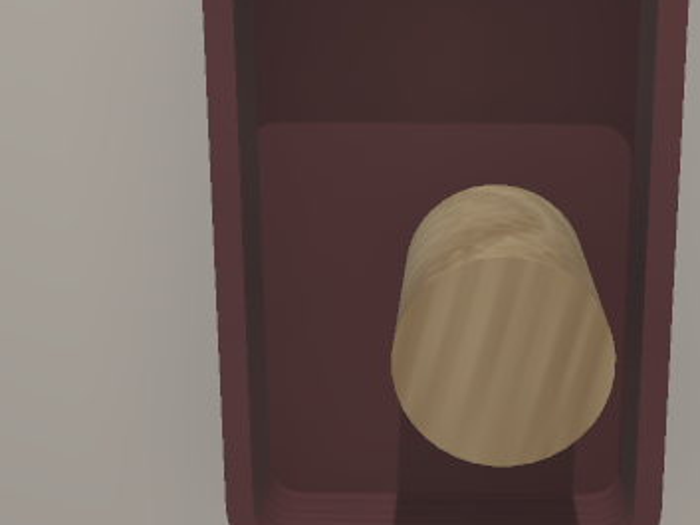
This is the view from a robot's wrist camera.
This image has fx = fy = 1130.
Say the depth of point (633,205). Measure in inches.
=> 9.9 inches
Say the depth of point (90,365). Measure in inches.
=> 11.0 inches
Say the depth of point (459,270). Measure in inches.
=> 8.0 inches
